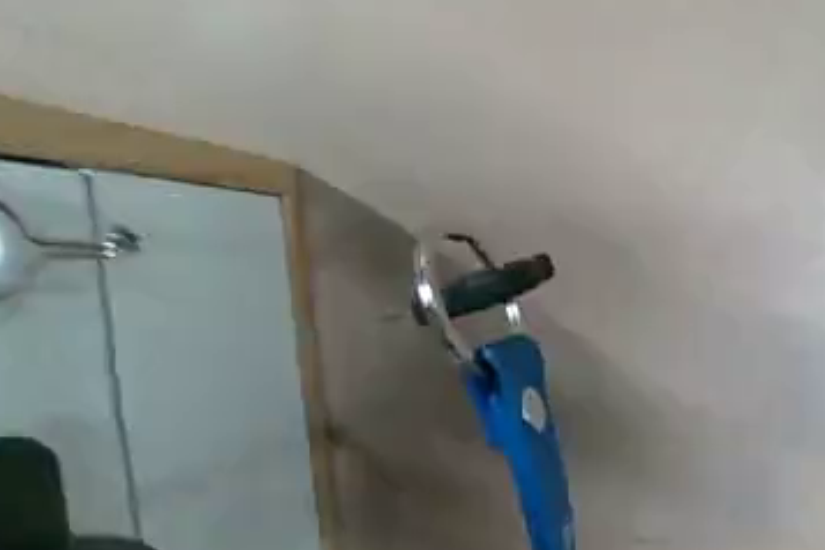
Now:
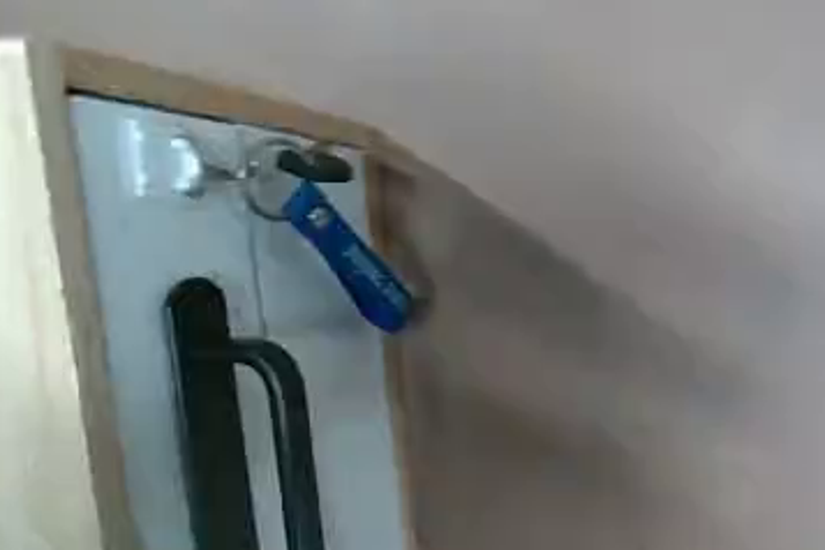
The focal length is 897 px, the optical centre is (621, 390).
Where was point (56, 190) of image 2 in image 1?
out of view
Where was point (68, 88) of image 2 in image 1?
out of view
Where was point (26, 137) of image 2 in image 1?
out of view
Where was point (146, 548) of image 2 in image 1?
out of view
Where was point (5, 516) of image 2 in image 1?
out of view
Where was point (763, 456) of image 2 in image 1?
out of view
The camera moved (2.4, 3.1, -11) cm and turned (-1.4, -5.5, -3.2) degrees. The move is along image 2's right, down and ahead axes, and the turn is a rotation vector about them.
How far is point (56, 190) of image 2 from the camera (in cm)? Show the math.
In image 1: out of view, so can't triangulate
Depth by eye ≈ 23.4 cm
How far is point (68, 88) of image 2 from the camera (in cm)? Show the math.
In image 1: out of view, so can't triangulate
Depth by eye ≈ 24.0 cm
